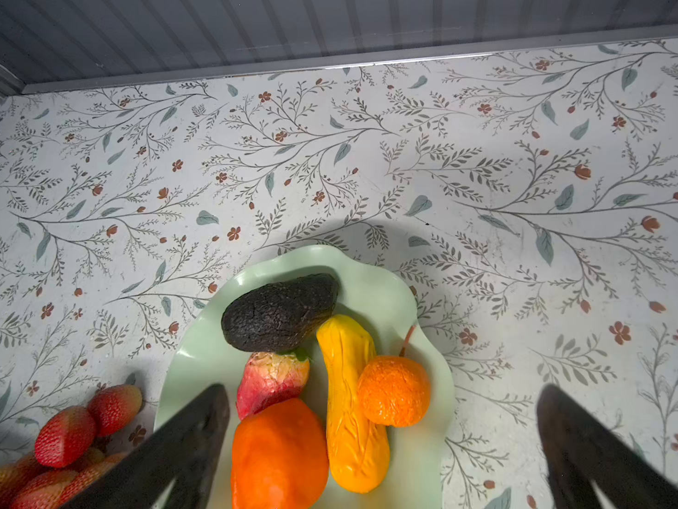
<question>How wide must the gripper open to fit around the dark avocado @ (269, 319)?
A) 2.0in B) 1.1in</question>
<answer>A)</answer>
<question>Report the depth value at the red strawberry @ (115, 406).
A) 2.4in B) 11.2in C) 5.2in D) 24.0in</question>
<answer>B)</answer>
